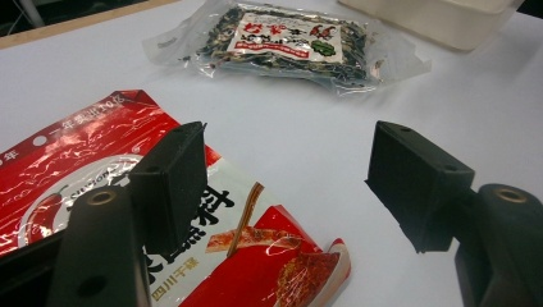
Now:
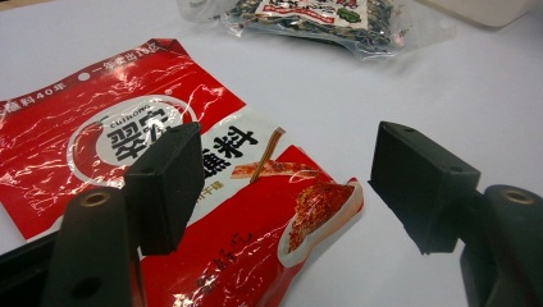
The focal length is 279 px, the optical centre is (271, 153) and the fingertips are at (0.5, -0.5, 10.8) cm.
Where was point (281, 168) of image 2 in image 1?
[260, 236]
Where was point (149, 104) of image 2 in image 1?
[114, 165]
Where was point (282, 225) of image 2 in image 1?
out of view
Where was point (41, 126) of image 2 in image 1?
out of view
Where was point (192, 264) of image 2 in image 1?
out of view
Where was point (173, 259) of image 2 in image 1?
out of view
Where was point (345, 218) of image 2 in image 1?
[332, 288]
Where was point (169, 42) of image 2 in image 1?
[135, 94]
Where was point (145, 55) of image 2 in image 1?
[109, 109]
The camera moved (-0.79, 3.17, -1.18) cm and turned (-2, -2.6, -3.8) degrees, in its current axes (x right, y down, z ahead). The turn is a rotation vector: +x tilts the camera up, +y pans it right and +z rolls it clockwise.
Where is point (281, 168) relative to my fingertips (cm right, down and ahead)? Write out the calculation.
In image 1: (260, 236)
Lens distortion: small
Corrected for the turn = (260, 236) rotated by (2, 2.6, 3.8) degrees = (268, 225)
Shift in y = 225 - 168 = 57 px
Pixels from centre = 225 - 153 = 72 px
Depth = (focal length × move down - pixels from centre × move ahead) / shift = (279 × 3.17 - 72 × (-1.18)) / 57 = (884.43 - (-84.96)) / 57 = 969.39 / 57 = 17.0 cm
Right of the camera = (x - centre x) × depth / focal length = (281 - 271) × 17.0 / 279 = 0.6 cm
Down from the camera = (y - centre y) × depth / focal length = (168 - 153) × 17.0 / 279 = 0.9 cm
Offset = (right, down, depth) - fingertips = (0.6, 0.9, 17.0) - (0.5, -0.5, 10.8) = (0.1, 1.4, 6.2) cm
Between the fingers? no
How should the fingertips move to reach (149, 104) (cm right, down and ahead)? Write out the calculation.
In image 1: (114, 165)
Lens distortion: small
Corrected for the turn = (114, 165) rotated by (2, 2.6, 3.8) degrees = (130, 145)
Shift in y = 145 - 104 = 41 px
Pixels from centre = 145 - 153 = -8 px
Depth = (focal length × move down - pixels from centre × move ahead) / shift = (279 × 3.17 - (-8) × (-1.18)) / 41 = (884.43 - 9.44) / 41 = 874.99 / 41 = 21.3 cm
Right of the camera = (x - centre x) × depth / focal length = (149 - 271) × 21.3 / 279 = -9.3 cm
Down from the camera = (y - centre y) × depth / focal length = (104 - 153) × 21.3 / 279 = -3.7 cm
Offset = (right, down, depth) - fingertips = (-9.3, -3.7, 21.3) - (0.5, -0.5, 10.8) = (-9.8, -3.2, 10.5) cm
Between the fingers? no
